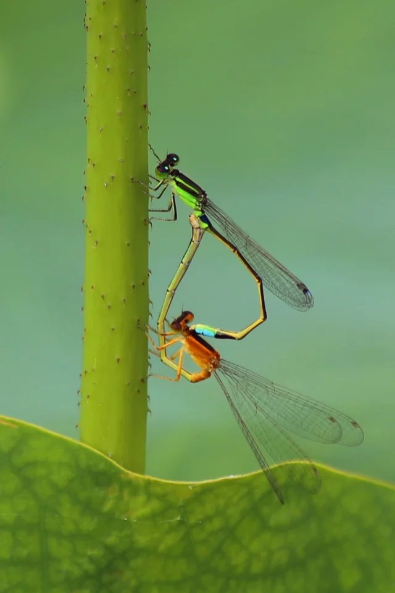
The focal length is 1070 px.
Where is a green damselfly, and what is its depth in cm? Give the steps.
Location: (230, 233)
Edges: (156, 166), (310, 307)
Span in the image = √((310 - 156)² + (307 - 166)²) = 209 px
True span ≈ 2.2 cm
Depth = focal length · true span / span in the image = 1070 · 2.2 / 209 = 11.3 cm
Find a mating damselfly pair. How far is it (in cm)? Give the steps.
Location: (235, 380)
Edges: (163, 160), (309, 489)
Span in the image = √((309 - 163)² + (489 - 160)²) = 360 px
True span ≈ 3.7 cm
Depth = focal length · true span / span in the image = 1070 · 3.7 / 360 = 11.0 cm
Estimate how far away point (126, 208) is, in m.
0.08
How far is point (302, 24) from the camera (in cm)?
14.5
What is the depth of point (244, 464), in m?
0.12
